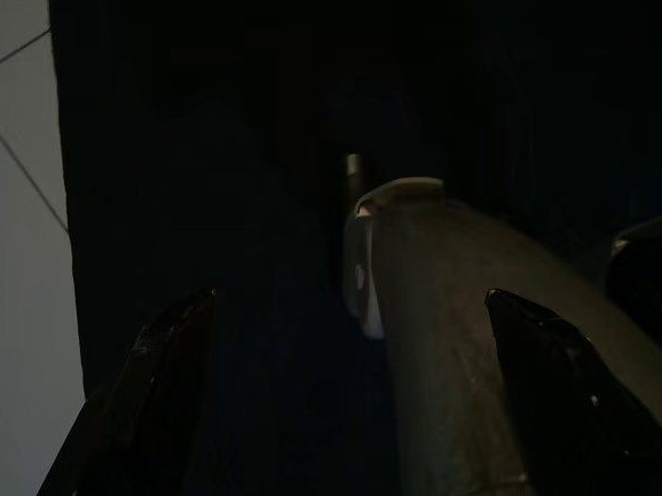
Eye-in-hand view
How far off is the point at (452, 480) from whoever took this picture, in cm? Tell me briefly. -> The z-distance from the camera to the point at (452, 480) is 10.1 cm.
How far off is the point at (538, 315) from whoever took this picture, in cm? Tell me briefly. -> The z-distance from the camera to the point at (538, 315) is 9.1 cm.
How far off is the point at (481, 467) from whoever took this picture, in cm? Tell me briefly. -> The z-distance from the camera to the point at (481, 467) is 9.9 cm.
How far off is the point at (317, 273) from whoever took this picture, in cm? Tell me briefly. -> The z-distance from the camera to the point at (317, 273) is 59.5 cm.
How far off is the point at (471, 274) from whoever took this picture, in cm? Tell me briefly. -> The z-distance from the camera to the point at (471, 274) is 15.6 cm.
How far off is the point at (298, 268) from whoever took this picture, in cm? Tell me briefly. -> The z-distance from the camera to the point at (298, 268) is 59.2 cm.
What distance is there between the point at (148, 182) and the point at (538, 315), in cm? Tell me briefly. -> The point at (148, 182) and the point at (538, 315) sit about 56.3 cm from each other.
